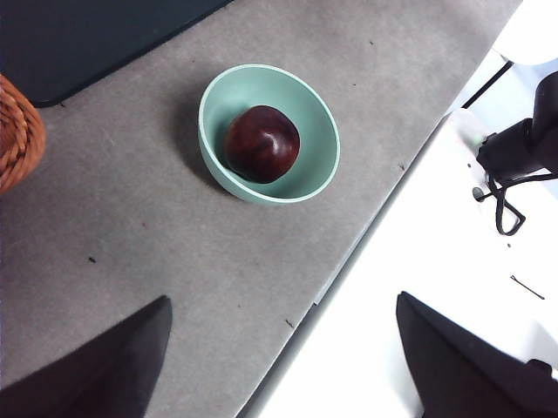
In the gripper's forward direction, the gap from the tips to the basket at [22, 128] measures 12.6 cm.
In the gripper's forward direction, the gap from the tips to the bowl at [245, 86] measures 24.9 cm.
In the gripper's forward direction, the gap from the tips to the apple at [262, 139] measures 19.9 cm.
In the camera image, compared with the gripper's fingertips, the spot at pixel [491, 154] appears higher.
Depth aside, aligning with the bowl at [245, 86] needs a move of 3.5 cm left and 5.1 cm up.
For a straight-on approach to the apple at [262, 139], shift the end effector 1.9 cm left and 1.5 cm up.
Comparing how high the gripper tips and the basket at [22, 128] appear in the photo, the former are lower.
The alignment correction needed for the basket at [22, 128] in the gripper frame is 15.3 cm left and 3.5 cm up.
